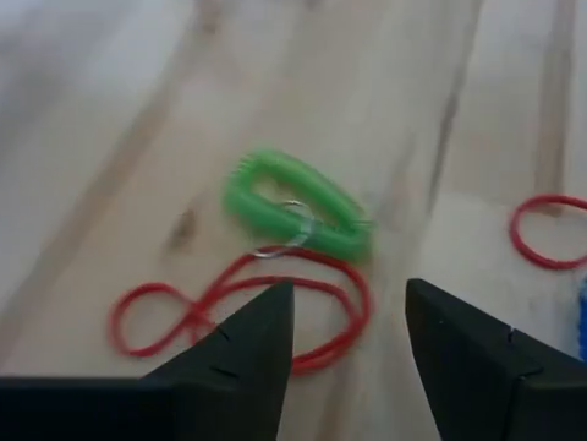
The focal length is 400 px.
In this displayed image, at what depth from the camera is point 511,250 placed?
0.13 m

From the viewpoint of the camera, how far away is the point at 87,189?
0.16 m

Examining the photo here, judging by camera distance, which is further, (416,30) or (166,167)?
(416,30)

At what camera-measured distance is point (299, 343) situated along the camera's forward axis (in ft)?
0.41

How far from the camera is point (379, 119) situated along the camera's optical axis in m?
0.16

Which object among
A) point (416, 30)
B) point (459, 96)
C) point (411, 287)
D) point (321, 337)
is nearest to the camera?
point (411, 287)

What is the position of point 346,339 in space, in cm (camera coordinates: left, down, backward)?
(-1.7, 3.7, -12.3)

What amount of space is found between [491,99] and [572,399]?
145 mm

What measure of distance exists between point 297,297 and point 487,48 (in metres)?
0.14

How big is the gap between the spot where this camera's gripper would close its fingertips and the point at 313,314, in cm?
2.4

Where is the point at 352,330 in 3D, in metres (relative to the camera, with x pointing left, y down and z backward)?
(-0.019, 0.035, -0.124)

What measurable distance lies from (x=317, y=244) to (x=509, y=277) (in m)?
0.06

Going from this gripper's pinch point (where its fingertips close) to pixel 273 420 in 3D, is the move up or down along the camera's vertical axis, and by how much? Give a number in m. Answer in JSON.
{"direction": "down", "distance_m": 0.020}

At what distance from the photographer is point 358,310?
127 millimetres

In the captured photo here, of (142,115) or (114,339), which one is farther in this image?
(142,115)

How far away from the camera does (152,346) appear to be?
5.12 inches

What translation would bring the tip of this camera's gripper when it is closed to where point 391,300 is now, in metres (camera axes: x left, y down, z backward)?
(-0.016, 0.006, -0.019)

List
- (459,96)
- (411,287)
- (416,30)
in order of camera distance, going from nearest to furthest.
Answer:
(411,287)
(459,96)
(416,30)

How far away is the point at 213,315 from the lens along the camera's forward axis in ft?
0.43

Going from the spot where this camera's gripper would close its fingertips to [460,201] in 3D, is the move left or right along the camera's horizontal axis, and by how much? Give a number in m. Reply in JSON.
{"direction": "right", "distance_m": 0.044}

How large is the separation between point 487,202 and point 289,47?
0.12 meters

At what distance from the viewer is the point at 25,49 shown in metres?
0.21

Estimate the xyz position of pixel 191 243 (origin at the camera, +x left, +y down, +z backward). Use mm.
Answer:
(37, 8, -146)

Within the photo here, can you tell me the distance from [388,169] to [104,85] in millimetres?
140

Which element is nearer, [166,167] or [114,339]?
[114,339]

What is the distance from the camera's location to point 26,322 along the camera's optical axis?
140 mm

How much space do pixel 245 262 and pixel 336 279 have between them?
0.03 meters
